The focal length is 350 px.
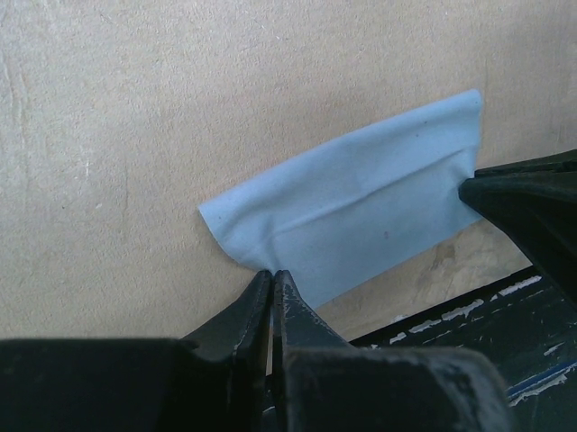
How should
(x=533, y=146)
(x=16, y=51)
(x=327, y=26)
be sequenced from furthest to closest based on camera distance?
(x=533, y=146) > (x=327, y=26) > (x=16, y=51)

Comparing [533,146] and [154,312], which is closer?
[154,312]

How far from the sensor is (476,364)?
34mm

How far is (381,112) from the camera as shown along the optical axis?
0.156m

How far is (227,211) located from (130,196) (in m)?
0.037

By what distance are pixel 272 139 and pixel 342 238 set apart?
2.12 inches

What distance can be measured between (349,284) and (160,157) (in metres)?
0.099

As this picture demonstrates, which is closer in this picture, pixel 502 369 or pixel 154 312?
pixel 154 312

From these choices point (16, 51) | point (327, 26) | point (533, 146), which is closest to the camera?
point (16, 51)

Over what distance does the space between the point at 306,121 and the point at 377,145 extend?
0.034 metres

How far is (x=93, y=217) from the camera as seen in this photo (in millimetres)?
131

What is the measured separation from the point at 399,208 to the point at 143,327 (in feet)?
0.405

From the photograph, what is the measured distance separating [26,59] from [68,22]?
0.062ft

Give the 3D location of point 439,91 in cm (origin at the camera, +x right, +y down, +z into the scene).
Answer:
(6.8, -6.0, 16.2)

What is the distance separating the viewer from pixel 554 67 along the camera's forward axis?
0.178 m

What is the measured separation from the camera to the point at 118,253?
0.135 metres

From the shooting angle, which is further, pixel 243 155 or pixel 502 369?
pixel 502 369

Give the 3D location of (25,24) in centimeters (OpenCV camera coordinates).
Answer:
(-8.9, -6.5, 11.6)

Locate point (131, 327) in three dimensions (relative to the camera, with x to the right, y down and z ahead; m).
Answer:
(-0.065, 0.044, 0.140)

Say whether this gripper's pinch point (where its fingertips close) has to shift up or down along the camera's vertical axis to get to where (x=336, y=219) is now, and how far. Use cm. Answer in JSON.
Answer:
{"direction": "up", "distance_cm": 2.5}

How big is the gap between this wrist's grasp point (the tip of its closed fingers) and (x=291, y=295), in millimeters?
34

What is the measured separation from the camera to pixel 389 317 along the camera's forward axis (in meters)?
0.174

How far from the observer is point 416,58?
157 millimetres

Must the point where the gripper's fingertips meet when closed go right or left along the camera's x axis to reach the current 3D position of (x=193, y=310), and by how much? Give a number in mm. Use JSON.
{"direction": "left", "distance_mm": 34}

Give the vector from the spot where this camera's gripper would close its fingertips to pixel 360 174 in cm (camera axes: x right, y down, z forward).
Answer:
(3.8, -4.5, 0.8)

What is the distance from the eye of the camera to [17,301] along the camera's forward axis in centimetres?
12.8

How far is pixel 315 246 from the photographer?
0.156 meters
